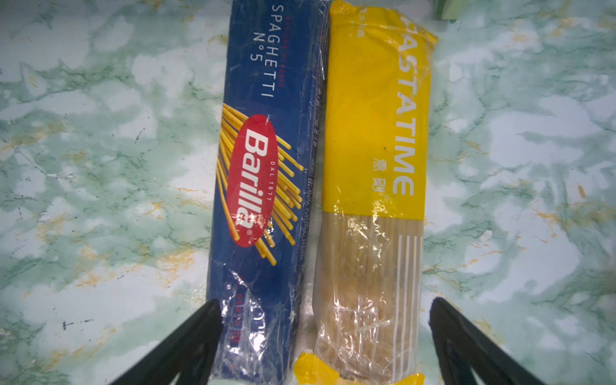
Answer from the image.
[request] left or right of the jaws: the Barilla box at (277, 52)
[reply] left
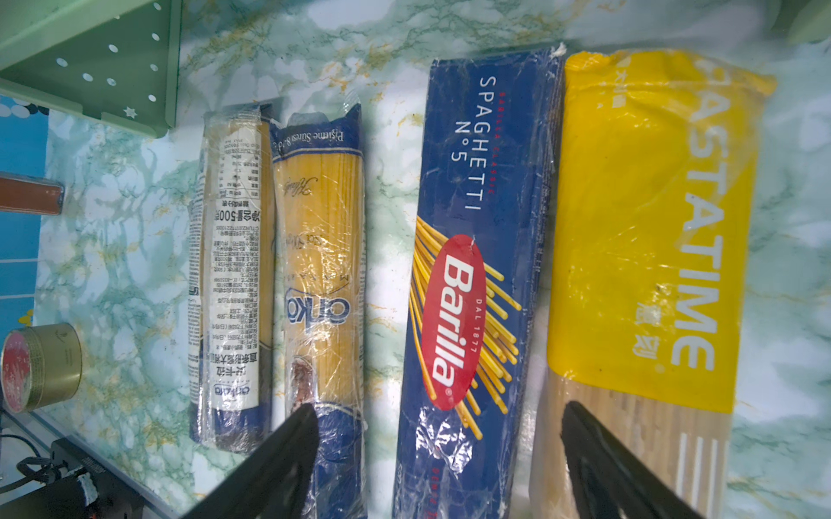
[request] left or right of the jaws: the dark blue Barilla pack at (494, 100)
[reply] right
